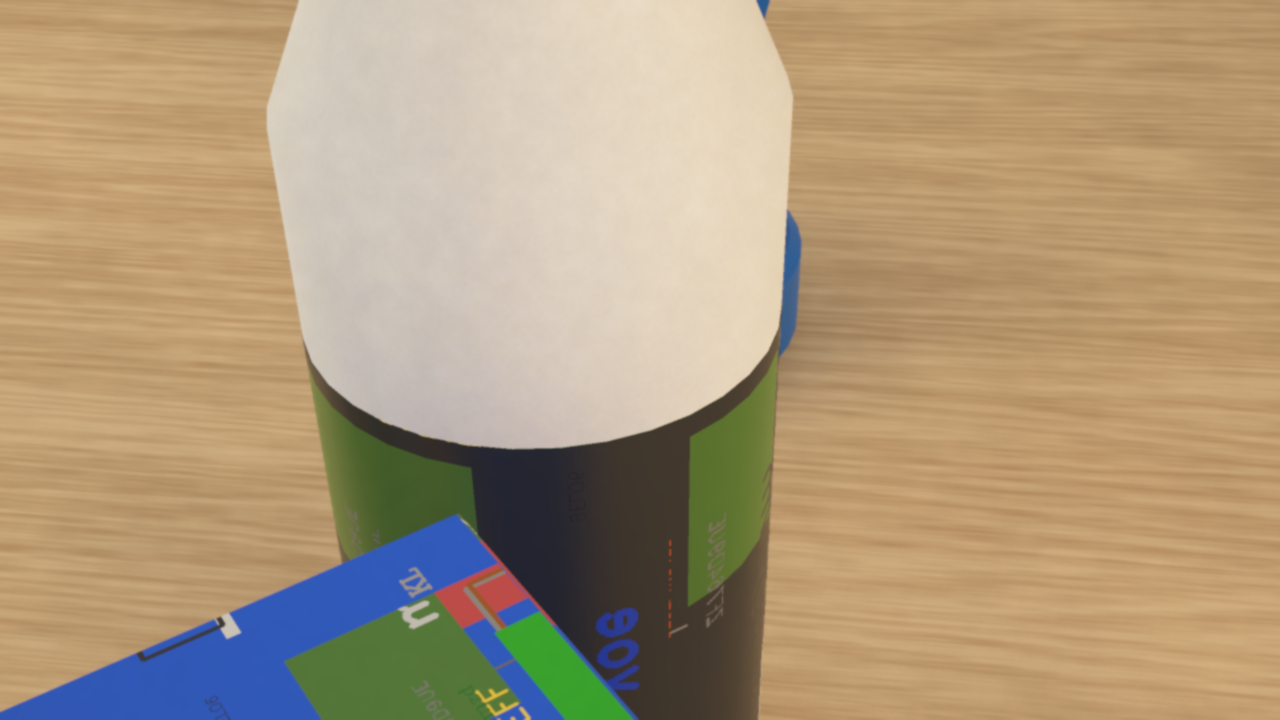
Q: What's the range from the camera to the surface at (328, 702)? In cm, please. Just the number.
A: 15.1
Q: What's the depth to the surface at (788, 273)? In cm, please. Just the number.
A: 46.2
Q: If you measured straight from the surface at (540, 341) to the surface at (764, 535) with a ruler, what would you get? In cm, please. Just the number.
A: 7.3
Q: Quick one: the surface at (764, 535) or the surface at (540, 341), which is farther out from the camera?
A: surface at (764, 535)
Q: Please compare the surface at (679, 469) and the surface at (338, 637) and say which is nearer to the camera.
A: surface at (338, 637)
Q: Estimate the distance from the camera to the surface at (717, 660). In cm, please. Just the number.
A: 25.0
